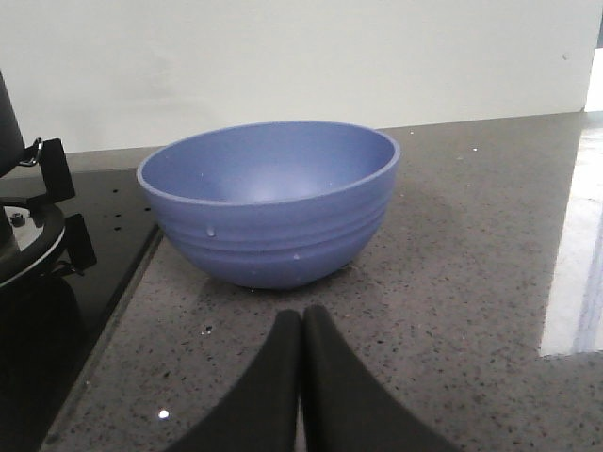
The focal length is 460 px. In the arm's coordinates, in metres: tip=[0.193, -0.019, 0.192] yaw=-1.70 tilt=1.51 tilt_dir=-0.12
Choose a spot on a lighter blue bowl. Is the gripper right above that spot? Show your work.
Lighter blue bowl: pixel (270, 204)
Where the gripper would land: below the image
Error right in the image ≈ -0.014 m
Error up in the image ≈ 0.092 m
Image right, in the arm's axes = (cos(yaw), sin(yaw)) = (cos(-1.70), sin(-1.70)) = (-0.129, -0.992)
Image up, in the arm's axes = (-sin(yaw), cos(yaw)) = (0.992, -0.129)
Move = error right × image right + error up × image up = -0.014 × (-0.129, -0.992) + 0.092 × (0.992, -0.129) = (0.093, 0.002) m
Goal = tip + move = (0.193, -0.019) + (0.093, 0.002) = (0.286, -0.017) m
Length of the move = √(0.093² + 0.002²) = 0.093 m
Lined up (within 0.02 m)? 0.093 ≥ 0.02, so no
